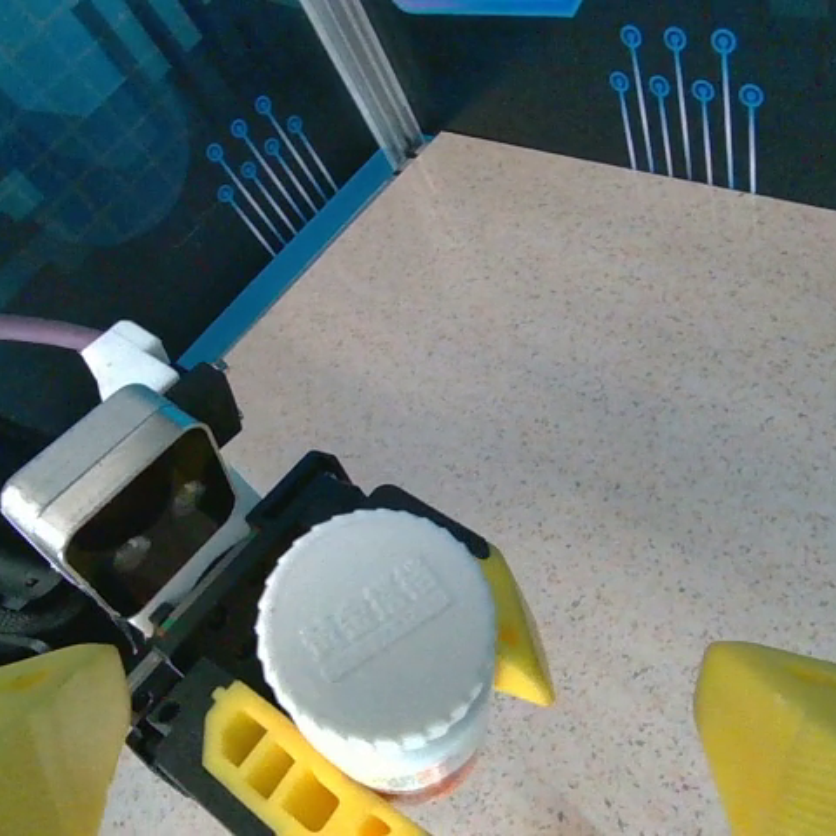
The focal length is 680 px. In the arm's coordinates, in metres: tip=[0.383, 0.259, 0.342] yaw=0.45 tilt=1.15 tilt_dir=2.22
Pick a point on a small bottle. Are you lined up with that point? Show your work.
Small bottle: pixel (375, 608)
Spot straight below the gripper: (450, 706)
Gap right in the image ≈ -0.012 m
Gap up in the image ≈ 0.017 m
Image right, in the arm's axes = (cos(yaw), sin(yaw)) = (cos(0.45), sin(0.45)) = (0.900, 0.435)
Image up, in the arm's axes = (-sin(yaw), cos(yaw)) = (-0.435, 0.900)
Move = gap right × image right + gap up × image up = -0.012 × (0.900, 0.435) + 0.017 × (-0.435, 0.900) = (-0.018, 0.010) m
New position = tip + move = (0.383, 0.259) + (-0.018, 0.010) = (0.365, 0.269) m
Length of the move = √((-0.018)² + 0.010²) = 0.021 m
Lined up (within 0.02 m)? 0.021 ≥ 0.02, so no
